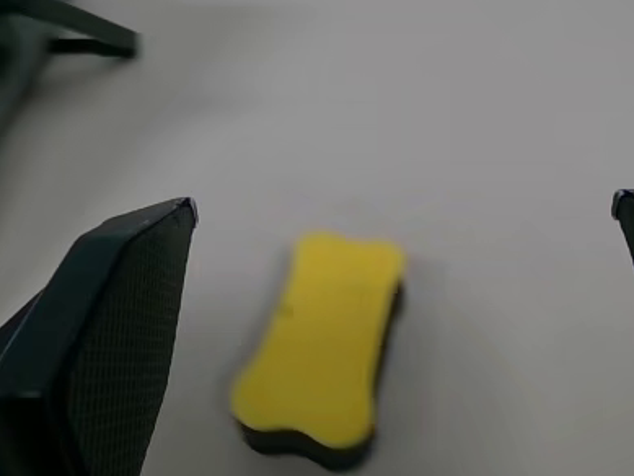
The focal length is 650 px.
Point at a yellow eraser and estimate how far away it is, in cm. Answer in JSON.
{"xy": [303, 395], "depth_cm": 16.8}
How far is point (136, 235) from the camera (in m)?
0.078
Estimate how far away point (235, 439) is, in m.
0.175
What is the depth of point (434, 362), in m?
0.185
